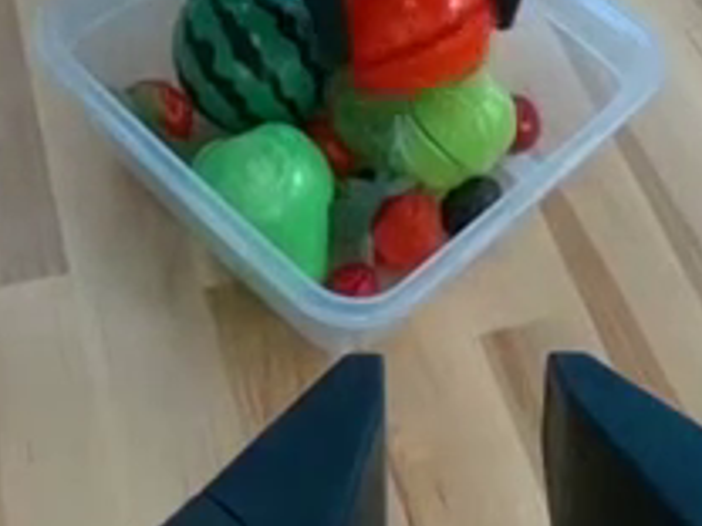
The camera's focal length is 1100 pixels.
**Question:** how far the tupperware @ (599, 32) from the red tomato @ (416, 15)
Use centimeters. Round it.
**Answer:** Approx. 7cm.

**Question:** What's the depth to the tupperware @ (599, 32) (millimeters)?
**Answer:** Approx. 398mm.

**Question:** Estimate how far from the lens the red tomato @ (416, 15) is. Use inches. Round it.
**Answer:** Approx. 15in.

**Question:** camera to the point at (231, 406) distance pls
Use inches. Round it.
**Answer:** Approx. 15in.

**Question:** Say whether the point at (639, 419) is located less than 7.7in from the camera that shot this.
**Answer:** Yes.

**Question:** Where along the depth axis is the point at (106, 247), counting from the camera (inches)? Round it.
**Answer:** Approx. 16in.

